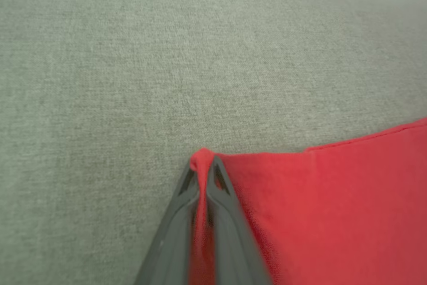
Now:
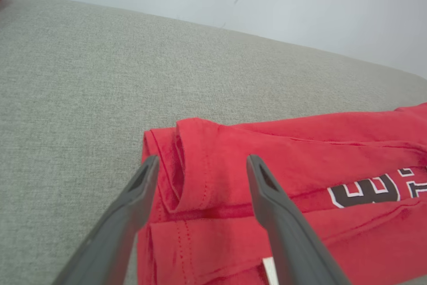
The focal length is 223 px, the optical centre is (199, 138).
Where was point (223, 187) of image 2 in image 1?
moved
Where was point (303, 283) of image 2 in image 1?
on the gripper
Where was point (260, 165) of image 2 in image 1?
moved
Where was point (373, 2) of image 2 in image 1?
out of view
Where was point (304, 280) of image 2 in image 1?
on the gripper
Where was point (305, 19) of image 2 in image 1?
out of view
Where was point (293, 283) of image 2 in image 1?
on the gripper
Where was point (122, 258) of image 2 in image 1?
on the gripper
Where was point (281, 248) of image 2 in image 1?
on the gripper
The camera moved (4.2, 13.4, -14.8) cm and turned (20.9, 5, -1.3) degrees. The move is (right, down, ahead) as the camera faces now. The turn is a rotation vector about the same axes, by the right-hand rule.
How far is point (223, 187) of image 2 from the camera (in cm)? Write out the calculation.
In image 1: it moved, so can't triangulate
Depth ≈ 12.2 cm
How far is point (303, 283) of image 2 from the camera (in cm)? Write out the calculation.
In image 1: it moves with the camera, so can't triangulate
Depth ≈ 5.4 cm
